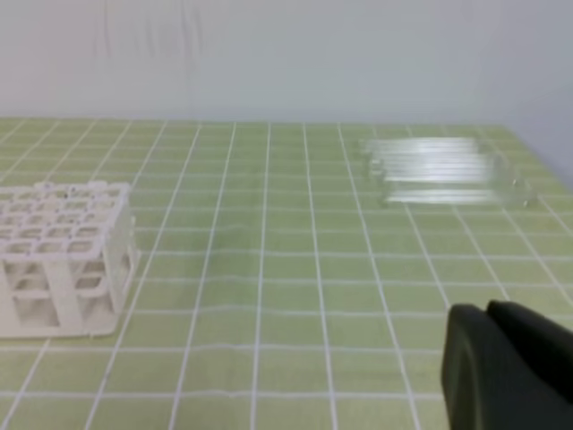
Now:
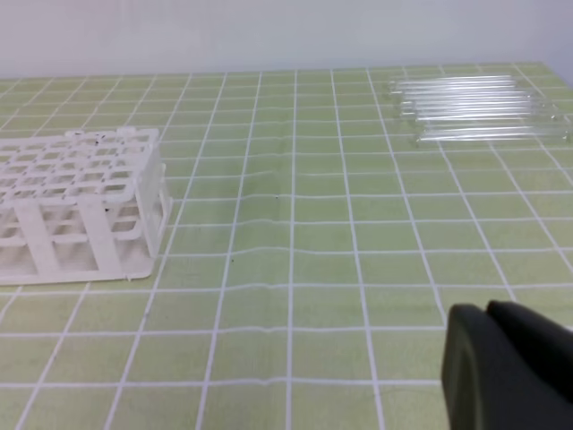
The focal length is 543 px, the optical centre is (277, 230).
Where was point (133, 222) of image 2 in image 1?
[99, 278]
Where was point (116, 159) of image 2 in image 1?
[85, 215]
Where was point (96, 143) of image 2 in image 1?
[65, 196]
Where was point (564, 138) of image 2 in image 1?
[525, 203]
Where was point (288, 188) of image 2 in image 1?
[258, 244]
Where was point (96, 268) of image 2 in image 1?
[57, 324]
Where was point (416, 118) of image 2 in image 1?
[384, 178]
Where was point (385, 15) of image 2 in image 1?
[356, 76]
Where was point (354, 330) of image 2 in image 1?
[319, 396]
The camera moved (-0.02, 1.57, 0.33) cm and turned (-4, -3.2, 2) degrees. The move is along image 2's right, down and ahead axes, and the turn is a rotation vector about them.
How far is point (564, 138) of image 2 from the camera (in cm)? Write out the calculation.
In image 1: (525, 203)
Lens distortion: small
Without the rotation = (525, 203) rotated by (4, 3.2, -2) degrees = (563, 154)
Disparity in y = 154 - 138 = 16 px
Pixels from centre = 154 - 230 = -76 px
Depth = (focal length · move down - pixels from centre · move ahead) / disparity = (543 · 1.57 - (-76) · 0.33) / 16 = (852.51 - (-25.08)) / 16 = 877.59 / 16 = 54.8 cm
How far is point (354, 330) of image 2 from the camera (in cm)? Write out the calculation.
In image 1: (319, 396)
Lens distortion: small
Without the rotation = (319, 396) rotated by (4, 3.2, -2) degrees = (354, 354)
Disparity in y = 354 - 330 = 24 px
Pixels from centre = 354 - 230 = 124 px
Depth = (focal length · move down - pixels from centre · move ahead) / disparity = (543 · 1.57 - 124 · 0.33) / 24 = (852.51 - 40.92) / 24 = 811.59 / 24 = 33.8 cm
